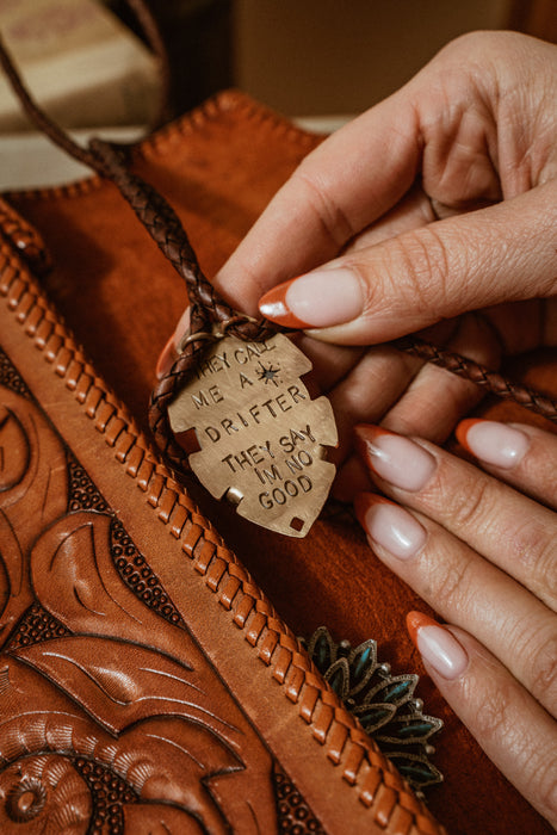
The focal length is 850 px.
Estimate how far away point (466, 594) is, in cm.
20.7
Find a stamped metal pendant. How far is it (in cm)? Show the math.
Pixel: (259, 432)
Edges: (221, 339), (302, 534)
Span in pixels = √((302 - 221)² + (534 - 339)²) = 211 px
Actual span ≈ 5.0 cm
Distance from the camera = focal length · actual span / span in pixels = 850 · 5.0 / 211 = 20.1 cm
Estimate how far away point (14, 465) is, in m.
0.205
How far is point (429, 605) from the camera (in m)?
0.209
